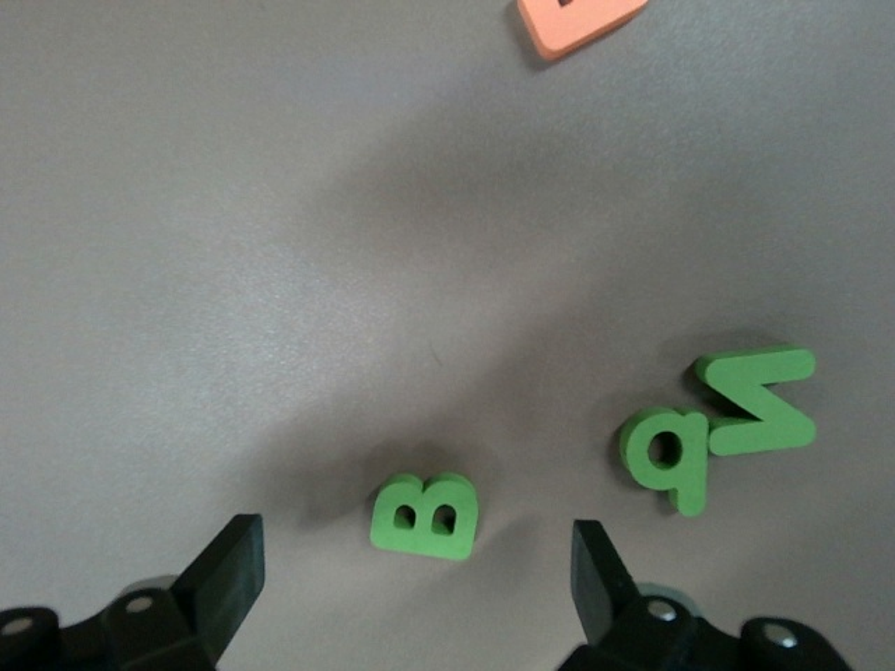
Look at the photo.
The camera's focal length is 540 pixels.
Tell me if the green letter at (430, 517) is wider than 2 cm. Return JSON.
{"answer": true}
